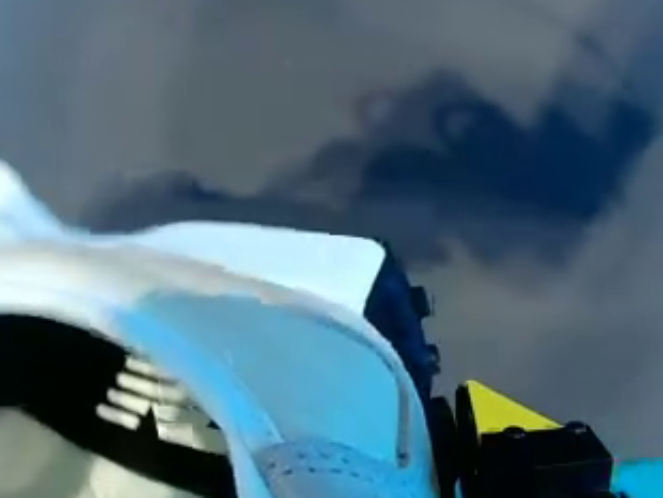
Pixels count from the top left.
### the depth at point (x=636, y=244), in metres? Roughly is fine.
Approximately 0.32 metres.

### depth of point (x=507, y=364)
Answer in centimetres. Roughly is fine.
It's 35 centimetres away.

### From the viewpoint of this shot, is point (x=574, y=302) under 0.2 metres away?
No

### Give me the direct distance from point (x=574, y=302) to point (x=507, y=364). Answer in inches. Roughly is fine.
Close to 3 inches.

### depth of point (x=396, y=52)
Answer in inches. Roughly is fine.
Around 13 inches.

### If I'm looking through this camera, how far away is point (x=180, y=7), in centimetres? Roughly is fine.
Close to 35 centimetres.

